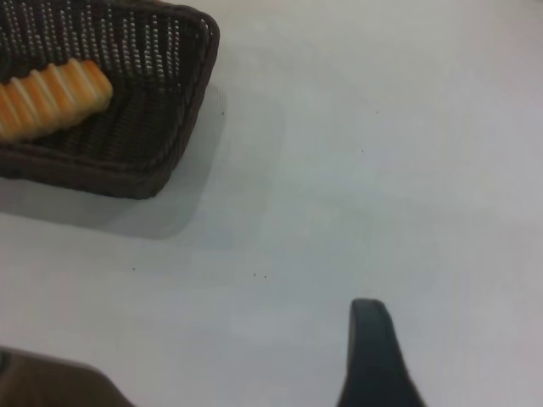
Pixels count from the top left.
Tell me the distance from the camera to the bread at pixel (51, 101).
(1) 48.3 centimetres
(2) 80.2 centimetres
1
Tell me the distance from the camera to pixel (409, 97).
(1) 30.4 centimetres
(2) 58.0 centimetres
2
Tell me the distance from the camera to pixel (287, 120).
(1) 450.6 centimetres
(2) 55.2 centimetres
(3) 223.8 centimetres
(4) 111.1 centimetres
2
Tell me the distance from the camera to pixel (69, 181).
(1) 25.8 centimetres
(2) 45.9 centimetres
2
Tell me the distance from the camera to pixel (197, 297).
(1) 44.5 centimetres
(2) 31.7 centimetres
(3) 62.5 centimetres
1
